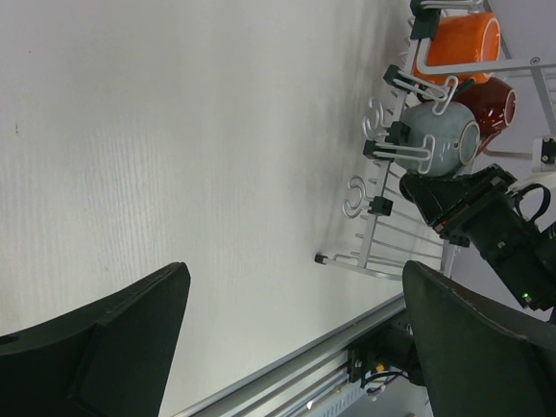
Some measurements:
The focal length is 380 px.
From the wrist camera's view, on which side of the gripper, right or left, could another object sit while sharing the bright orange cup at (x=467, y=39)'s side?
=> Right
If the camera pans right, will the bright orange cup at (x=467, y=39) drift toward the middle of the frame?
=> Yes
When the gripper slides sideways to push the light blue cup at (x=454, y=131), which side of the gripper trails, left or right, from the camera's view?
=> Left
